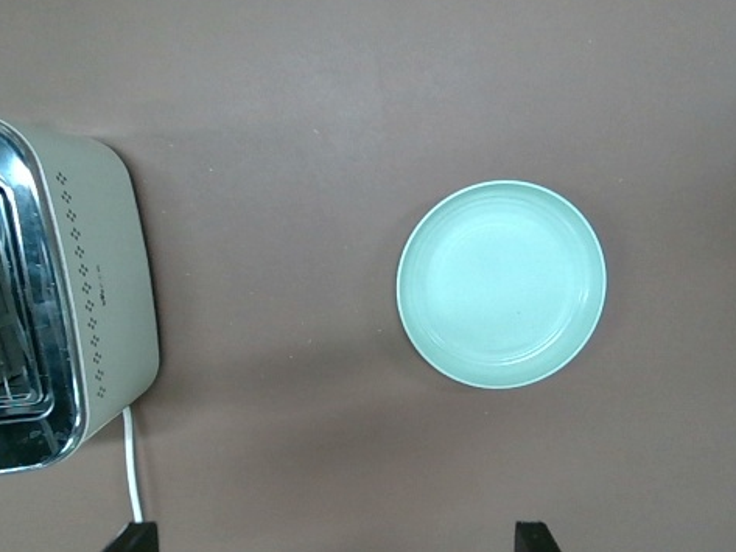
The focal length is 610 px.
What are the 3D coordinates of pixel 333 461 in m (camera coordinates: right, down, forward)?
(-0.035, 0.191, 0.612)

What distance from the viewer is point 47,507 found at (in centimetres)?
61.5

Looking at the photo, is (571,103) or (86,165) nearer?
(86,165)

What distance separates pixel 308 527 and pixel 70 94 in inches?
19.10

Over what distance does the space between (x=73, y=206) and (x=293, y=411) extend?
0.28 metres

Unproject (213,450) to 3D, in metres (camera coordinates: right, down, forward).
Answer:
(-0.158, 0.178, 0.610)

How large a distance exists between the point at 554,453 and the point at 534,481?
0.04 m

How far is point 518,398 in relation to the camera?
60.5cm

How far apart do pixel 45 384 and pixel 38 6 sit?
0.36m

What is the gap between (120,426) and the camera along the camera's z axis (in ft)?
1.98

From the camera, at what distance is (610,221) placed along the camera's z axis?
23.01 inches

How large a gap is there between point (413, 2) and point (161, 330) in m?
0.39

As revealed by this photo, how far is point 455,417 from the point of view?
607mm

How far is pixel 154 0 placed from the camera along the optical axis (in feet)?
1.83

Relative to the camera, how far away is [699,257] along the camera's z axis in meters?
0.59

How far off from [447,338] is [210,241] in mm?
248

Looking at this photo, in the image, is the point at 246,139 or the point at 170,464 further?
the point at 170,464

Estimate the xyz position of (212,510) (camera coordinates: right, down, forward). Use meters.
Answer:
(-0.162, 0.245, 0.618)

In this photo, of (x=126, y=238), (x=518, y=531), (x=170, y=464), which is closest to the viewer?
(x=518, y=531)

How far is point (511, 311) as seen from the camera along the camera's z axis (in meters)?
0.59

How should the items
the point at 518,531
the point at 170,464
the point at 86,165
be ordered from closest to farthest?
the point at 518,531 < the point at 86,165 < the point at 170,464

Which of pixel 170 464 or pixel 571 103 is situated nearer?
pixel 571 103

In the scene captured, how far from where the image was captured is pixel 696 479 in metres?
0.62
